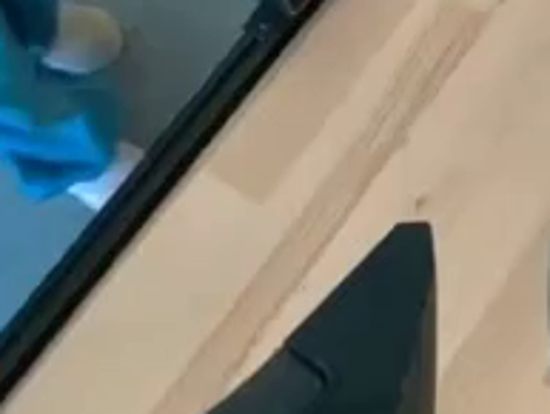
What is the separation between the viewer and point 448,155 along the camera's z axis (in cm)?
54.2

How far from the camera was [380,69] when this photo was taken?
0.565 meters

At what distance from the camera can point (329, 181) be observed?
55.1cm

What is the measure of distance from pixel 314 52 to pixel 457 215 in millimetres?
137

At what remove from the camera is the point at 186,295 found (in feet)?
1.792

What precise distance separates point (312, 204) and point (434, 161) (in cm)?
7.7

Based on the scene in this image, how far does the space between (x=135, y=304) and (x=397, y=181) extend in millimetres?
166

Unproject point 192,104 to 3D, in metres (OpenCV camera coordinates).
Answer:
(-0.049, -0.064, 0.574)

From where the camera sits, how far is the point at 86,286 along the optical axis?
0.560m

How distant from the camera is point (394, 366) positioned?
0.232 ft

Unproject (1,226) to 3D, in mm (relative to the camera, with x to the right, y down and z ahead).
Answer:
(-397, 25, 1431)

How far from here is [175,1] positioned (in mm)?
1512

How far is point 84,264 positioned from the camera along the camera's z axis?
1.831ft

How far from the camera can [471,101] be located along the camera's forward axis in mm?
550

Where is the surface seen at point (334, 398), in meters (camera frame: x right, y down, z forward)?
(0.004, 0.013, 0.066)
